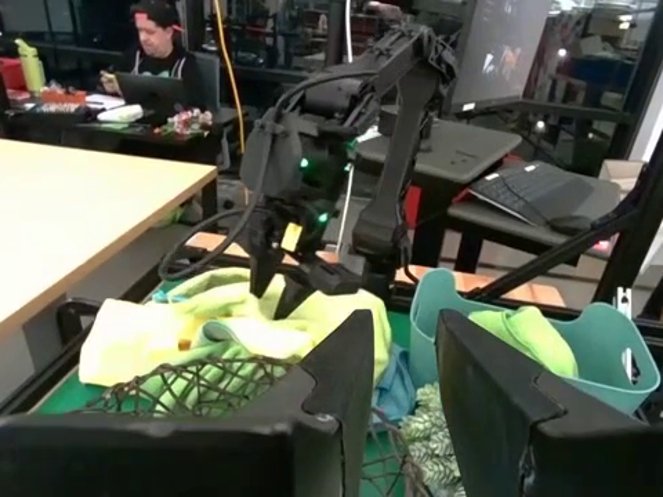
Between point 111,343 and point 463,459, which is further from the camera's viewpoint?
point 111,343

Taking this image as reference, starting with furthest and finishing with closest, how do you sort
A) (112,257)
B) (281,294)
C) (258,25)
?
(258,25) > (112,257) > (281,294)

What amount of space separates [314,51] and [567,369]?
10.375 ft

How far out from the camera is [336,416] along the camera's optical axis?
0.058 m

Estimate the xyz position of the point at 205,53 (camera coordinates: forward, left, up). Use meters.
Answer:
(2.913, 0.805, 1.252)

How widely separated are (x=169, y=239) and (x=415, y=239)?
6.284 ft

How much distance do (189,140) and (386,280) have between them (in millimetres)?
1458

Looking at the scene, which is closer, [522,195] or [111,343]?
[111,343]

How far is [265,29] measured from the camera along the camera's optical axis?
3.205 metres

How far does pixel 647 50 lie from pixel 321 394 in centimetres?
380.7

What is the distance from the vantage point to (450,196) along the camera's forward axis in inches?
39.10

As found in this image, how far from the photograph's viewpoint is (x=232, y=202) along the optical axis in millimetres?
3070

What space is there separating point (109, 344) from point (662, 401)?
82.8cm

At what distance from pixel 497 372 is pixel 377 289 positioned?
651mm

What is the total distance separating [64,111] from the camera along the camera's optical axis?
77.43 inches

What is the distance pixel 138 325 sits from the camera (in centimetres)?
53.6

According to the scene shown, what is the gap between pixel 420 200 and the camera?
1036 mm

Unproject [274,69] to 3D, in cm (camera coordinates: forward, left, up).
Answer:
(330.0, 41.4, 130.6)

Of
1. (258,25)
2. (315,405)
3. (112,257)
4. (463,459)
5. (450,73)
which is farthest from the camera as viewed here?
(258,25)

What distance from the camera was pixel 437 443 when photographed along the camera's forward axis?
37.7 cm

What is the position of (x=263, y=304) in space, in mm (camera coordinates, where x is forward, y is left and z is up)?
(508, 76, -63)

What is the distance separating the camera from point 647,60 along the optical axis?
2.903 meters

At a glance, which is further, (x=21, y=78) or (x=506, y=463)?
(x=21, y=78)
